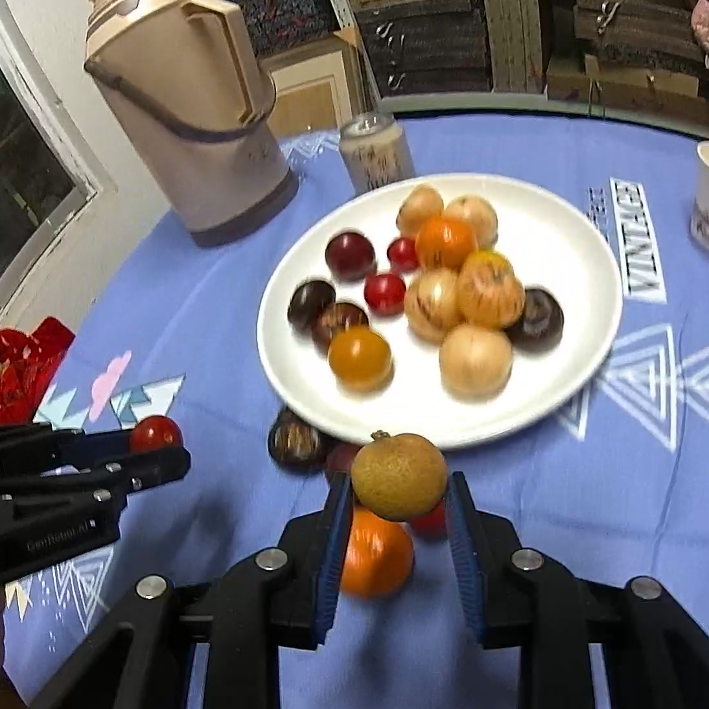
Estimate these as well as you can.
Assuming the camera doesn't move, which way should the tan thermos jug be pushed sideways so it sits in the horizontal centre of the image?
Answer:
right
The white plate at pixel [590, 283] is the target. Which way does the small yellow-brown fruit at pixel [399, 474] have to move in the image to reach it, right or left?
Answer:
right
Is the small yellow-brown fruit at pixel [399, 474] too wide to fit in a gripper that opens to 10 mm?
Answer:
yes
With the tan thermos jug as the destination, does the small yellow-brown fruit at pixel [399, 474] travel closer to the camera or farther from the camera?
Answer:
farther
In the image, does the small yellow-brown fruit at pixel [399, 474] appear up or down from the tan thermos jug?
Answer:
down
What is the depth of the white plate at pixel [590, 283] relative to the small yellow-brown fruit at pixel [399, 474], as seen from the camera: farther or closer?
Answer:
farther
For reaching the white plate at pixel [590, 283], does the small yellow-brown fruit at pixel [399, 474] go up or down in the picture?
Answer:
up
